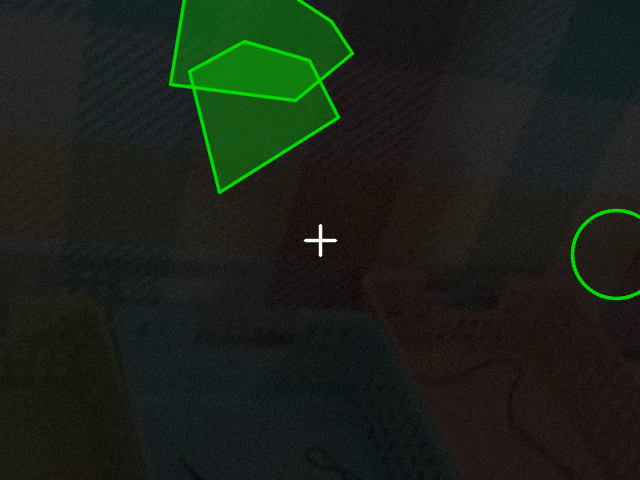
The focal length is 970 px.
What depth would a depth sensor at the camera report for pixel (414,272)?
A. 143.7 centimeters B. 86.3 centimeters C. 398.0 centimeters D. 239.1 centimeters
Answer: B
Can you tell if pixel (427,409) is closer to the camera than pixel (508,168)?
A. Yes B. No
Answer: A
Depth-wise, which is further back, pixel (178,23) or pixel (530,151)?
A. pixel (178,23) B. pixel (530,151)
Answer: B
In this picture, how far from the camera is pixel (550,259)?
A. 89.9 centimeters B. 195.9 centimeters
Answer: A
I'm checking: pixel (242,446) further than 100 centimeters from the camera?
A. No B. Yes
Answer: A
